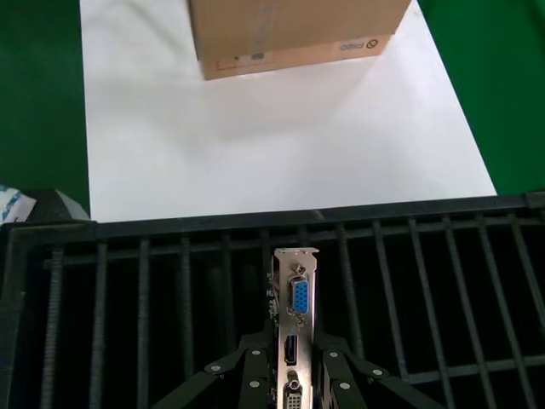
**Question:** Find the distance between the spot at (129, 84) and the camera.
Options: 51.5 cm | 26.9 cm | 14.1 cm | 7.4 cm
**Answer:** 51.5 cm

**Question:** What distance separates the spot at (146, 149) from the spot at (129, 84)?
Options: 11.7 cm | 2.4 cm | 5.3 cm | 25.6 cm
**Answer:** 11.7 cm

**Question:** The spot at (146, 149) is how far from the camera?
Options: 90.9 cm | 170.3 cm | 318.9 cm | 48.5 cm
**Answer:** 48.5 cm

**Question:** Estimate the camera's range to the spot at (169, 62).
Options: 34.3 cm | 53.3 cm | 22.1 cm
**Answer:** 53.3 cm

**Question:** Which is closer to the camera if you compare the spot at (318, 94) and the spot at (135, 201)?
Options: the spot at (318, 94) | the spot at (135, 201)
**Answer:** the spot at (135, 201)

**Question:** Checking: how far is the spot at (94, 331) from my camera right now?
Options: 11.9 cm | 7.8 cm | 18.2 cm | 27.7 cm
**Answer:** 27.7 cm

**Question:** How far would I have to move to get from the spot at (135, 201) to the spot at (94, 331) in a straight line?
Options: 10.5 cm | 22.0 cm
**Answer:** 22.0 cm

